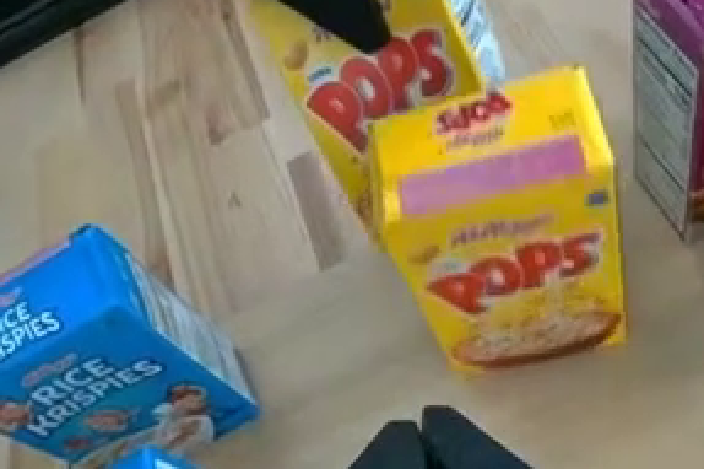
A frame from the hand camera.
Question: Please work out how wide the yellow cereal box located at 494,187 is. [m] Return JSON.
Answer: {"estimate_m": 0.071}

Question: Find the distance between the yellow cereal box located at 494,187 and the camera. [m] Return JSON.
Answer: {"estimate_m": 0.237}

